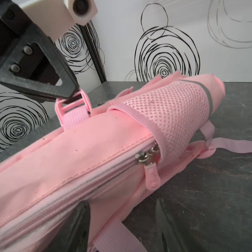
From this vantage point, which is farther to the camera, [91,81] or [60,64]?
[91,81]

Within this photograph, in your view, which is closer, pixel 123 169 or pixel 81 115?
pixel 123 169

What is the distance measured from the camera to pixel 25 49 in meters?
0.137

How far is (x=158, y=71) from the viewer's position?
0.663 m

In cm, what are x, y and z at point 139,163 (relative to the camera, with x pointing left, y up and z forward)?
(-1.0, -2.8, 11.4)

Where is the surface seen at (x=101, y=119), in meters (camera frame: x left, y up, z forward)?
(0.021, 0.005, 0.124)

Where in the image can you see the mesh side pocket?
(172, 108)

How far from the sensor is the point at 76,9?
161 mm

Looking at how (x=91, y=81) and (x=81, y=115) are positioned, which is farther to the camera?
(x=91, y=81)

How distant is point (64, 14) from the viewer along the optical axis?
0.166 m

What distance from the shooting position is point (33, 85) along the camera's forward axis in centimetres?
13.8

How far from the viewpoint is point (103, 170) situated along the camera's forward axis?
10.0cm

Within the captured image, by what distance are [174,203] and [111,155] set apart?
0.189m

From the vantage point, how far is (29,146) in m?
0.121

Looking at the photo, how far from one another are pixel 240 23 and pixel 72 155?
550mm

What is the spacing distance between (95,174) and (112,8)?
0.767 metres

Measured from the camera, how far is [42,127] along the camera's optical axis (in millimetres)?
643

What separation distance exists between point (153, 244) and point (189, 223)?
5.9cm
